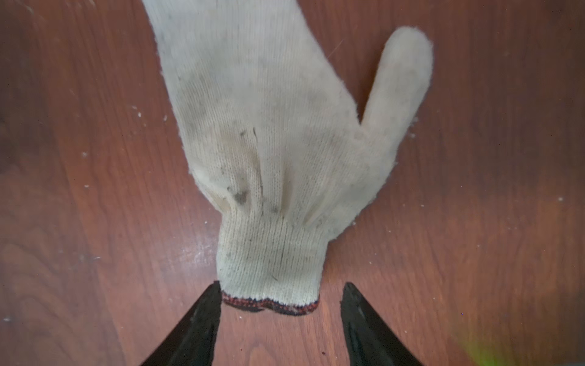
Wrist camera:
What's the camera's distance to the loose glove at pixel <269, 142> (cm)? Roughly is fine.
11

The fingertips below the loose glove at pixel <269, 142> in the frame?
yes

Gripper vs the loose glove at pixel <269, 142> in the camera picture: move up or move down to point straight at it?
up

